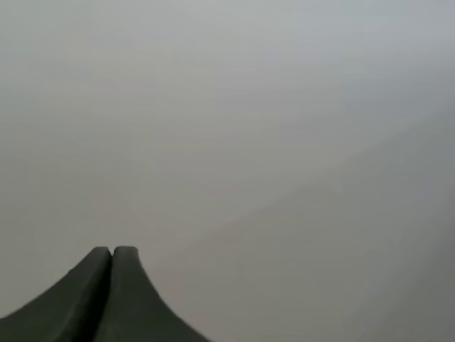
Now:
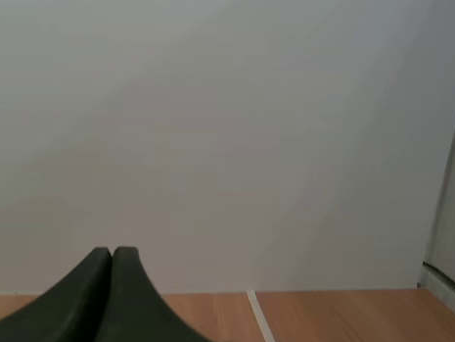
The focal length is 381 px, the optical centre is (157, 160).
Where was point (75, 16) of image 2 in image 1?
[97, 212]
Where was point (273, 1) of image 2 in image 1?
[285, 222]
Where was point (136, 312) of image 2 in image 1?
on the gripper
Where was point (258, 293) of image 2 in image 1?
out of view
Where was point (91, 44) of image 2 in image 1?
[108, 238]
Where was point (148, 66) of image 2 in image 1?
[159, 263]
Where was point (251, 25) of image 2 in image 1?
[262, 240]
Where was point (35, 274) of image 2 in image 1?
out of view
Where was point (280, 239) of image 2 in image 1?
out of view
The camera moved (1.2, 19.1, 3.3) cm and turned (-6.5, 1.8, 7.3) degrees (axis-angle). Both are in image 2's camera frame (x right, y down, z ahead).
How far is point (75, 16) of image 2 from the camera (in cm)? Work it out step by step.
In image 1: (97, 212)
Lens distortion: small
Corrected for the turn = (97, 212) rotated by (6.5, -1.8, -7.3) degrees = (90, 177)
Parallax in y = 177 − 16 = 161 px
Pixels from centre = 177 − 160 = 17 px
Depth = (focal length × move down − pixels from centre × move ahead) ÷ parallax = (381 × 19.1 − 17 × 3.3) ÷ 161 = (7277.1 − 56.1) ÷ 161 = 7221 ÷ 161 = 44.9 cm
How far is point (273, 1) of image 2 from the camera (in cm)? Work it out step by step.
In image 1: (285, 222)
Lens distortion: small
Corrected for the turn = (285, 222) rotated by (6.5, -1.8, -7.3) degrees = (275, 162)
Parallax in y = 162 − 1 = 161 px
Pixels from centre = 162 − 160 = 2 px
Depth = (focal length × move down − pixels from centre × move ahead) ÷ parallax = (381 × 19.1 − 2 × 3.3) ÷ 161 = (7277.1 − 6.6) ÷ 161 = 7270.5 ÷ 161 = 45.2 cm
